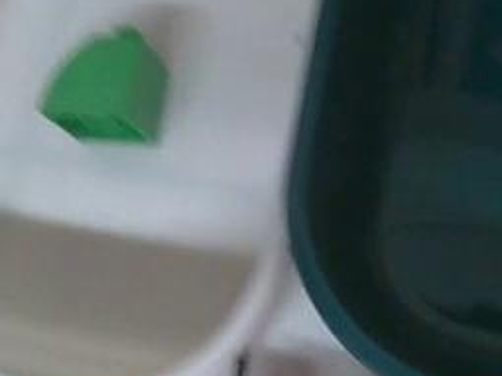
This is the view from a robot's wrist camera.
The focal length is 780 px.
**Question:** Which is it in the photo: is the single green lego @ (107, 85) up or down from the dark teal tray @ (378, 266)?
**Answer:** up

**Question:** Based on the image, is the single green lego @ (107, 85) more than 80 mm across?
**Answer:** nope

**Question:** Given that the single green lego @ (107, 85) won't move, must the dark teal tray @ (378, 266) go left or right to reach it?
**Answer:** left

